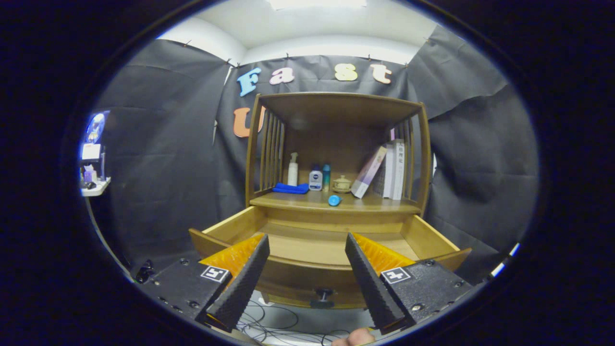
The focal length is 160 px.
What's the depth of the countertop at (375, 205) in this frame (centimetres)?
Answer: 45 cm.
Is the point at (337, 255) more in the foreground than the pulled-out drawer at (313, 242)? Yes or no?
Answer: Yes.
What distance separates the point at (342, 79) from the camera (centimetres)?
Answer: 107 cm.
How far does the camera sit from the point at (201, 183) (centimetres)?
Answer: 97 cm.
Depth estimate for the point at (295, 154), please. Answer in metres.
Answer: 0.74 m.
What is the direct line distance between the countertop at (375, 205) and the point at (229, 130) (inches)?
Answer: 46 in.
